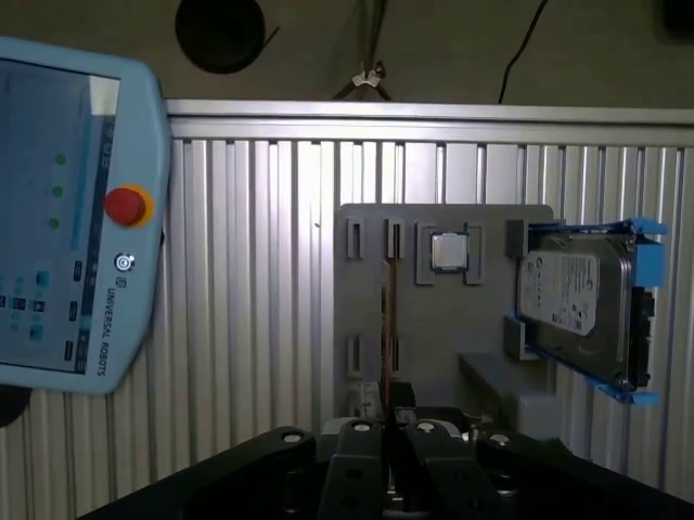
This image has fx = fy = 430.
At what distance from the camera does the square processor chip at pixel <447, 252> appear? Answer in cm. 39.5
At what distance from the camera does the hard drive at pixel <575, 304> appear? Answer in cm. 31.6
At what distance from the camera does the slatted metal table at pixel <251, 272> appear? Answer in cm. 40.7
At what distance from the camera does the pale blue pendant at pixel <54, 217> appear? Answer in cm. 36.7
